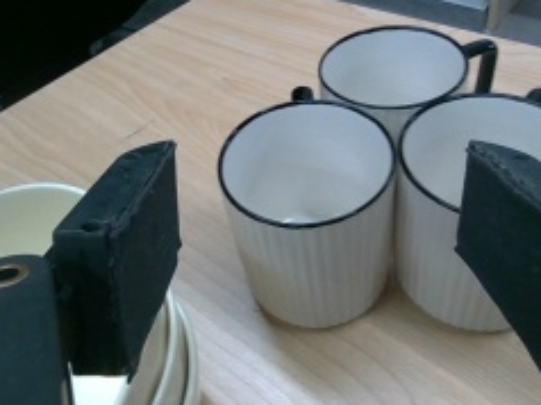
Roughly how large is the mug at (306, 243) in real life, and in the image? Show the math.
Real size: about 12.1 cm
Opposite edges: (306, 101), (306, 326)
Size in pixels = 326 - 101 = 225 px
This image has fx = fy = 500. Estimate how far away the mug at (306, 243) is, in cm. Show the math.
Distance from the camera = focal length * real size / size in pixels = 500 * 12.1 / 225 = 26.9 cm
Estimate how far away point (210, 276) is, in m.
0.31
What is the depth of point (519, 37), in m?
1.50
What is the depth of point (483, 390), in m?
0.24
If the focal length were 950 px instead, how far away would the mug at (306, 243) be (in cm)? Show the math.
Distance from the camera = focal length * real size / size in pixels = 950 * 12.1 / 225 = 51.1 cm
